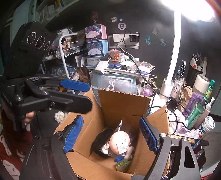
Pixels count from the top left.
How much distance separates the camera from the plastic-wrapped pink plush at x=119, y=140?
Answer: Approx. 0.204 m
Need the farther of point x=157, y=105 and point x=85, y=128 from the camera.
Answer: Point x=157, y=105
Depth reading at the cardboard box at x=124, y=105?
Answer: Approx. 0.215 m
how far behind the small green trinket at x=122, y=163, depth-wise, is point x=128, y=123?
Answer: Approx. 0.069 m
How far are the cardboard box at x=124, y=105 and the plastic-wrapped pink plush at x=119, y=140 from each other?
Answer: Approx. 0.097 m
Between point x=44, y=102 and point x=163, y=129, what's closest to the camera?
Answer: Point x=44, y=102
